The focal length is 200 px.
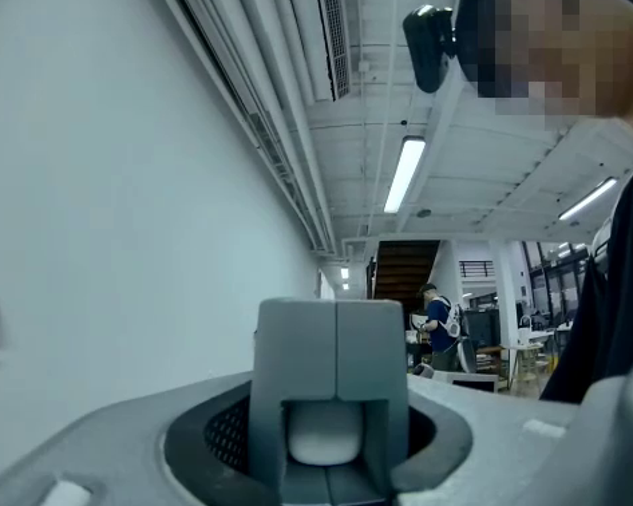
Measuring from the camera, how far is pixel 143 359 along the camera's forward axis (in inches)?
24.43

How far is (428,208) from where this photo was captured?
8.917 feet

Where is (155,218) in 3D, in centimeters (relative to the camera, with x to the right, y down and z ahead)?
(-72.6, -16.6, 77.8)

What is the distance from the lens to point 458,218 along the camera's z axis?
3.241m

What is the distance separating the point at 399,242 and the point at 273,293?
281.3cm

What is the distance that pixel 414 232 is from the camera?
12.014 ft

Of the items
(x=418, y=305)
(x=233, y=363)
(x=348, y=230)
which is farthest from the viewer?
(x=418, y=305)

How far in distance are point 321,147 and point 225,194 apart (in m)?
1.240

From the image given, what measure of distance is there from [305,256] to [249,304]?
6.783 feet

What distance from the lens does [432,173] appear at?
2.284 meters

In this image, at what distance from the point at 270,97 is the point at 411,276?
4.110 meters

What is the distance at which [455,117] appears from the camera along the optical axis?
59.34 inches

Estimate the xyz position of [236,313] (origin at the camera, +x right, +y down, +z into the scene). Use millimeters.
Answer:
(-588, 440, 1377)

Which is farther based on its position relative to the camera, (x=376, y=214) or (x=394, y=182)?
(x=376, y=214)

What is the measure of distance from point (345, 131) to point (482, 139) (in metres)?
1.481

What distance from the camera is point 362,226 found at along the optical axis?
3704 millimetres

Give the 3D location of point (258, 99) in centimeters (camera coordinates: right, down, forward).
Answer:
(-42.0, -113.6, 128.3)

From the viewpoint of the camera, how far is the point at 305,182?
2.078m

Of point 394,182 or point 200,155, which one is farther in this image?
point 394,182

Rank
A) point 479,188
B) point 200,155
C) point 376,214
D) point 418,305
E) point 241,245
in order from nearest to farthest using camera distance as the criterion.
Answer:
point 200,155, point 241,245, point 479,188, point 376,214, point 418,305

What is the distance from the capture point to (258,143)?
155.3cm

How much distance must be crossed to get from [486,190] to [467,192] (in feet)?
0.992
